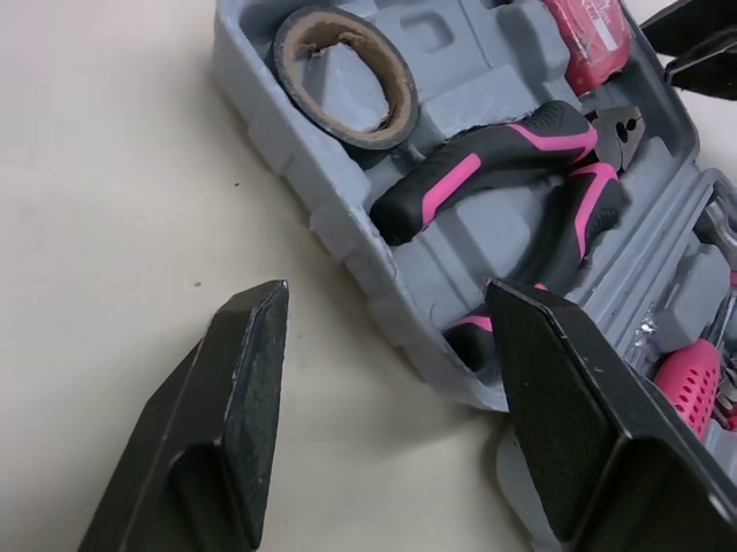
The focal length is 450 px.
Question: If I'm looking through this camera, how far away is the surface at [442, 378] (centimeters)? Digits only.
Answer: 10.8

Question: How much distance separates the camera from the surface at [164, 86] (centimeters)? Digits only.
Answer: 11.3

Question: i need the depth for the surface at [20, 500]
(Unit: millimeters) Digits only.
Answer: 81

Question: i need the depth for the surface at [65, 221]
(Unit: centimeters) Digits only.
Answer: 9.7

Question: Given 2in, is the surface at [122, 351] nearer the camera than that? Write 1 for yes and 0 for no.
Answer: 0

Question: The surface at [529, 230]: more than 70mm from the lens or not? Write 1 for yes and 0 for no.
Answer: 1

